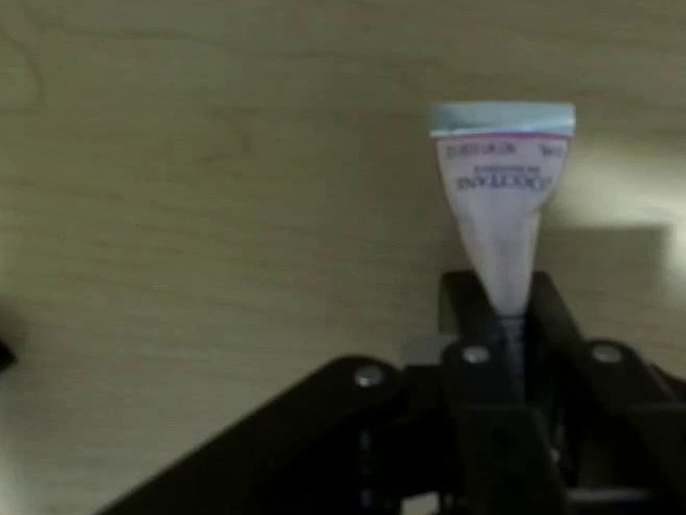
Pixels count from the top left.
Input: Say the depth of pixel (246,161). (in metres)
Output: 0.173 metres.
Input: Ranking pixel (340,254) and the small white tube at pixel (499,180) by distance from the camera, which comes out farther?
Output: Pixel (340,254).
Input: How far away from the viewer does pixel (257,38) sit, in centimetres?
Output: 16.5 centimetres.
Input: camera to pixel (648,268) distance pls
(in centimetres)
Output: 18.1 centimetres.
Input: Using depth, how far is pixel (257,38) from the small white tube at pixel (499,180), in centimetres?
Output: 6.0 centimetres.
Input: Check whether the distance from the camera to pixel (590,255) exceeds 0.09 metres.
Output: Yes.
